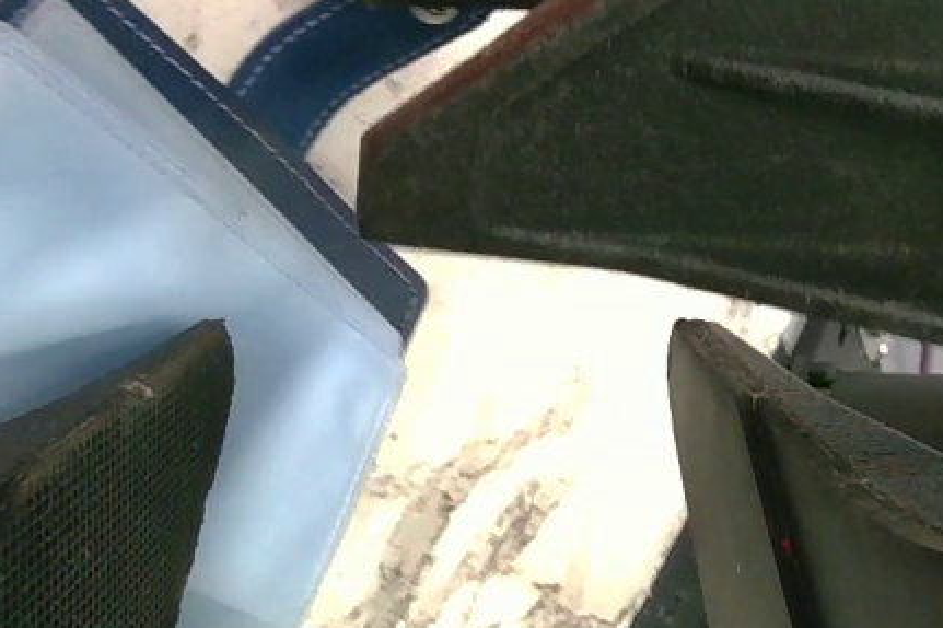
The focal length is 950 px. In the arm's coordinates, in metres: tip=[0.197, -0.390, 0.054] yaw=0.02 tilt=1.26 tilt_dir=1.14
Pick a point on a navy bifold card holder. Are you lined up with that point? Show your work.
Navy bifold card holder: pixel (64, 208)
Where the gripper would land if lowered vertically: (448, 339)
Error right in the image ≈ -0.046 m
Error up in the image ≈ 0.018 m
Image right, in the arm's axes = (cos(yaw), sin(yaw)) = (cos(0.02), sin(0.02)) = (1.000, 0.020)
Image up, in the arm's axes = (-sin(yaw), cos(yaw)) = (-0.020, 1.000)
Move = error right · image right + error up · image up = -0.046 · (1.000, 0.020) + 0.018 · (-0.020, 1.000) = (-0.046, 0.017) m
New position = tip + move = (0.197, -0.390) + (-0.046, 0.017) = (0.151, -0.373) m
Length of the move = √((-0.046)² + 0.017²) = 0.049 m
Lined up (within 0.02 m)? 0.049 ≥ 0.02, so no
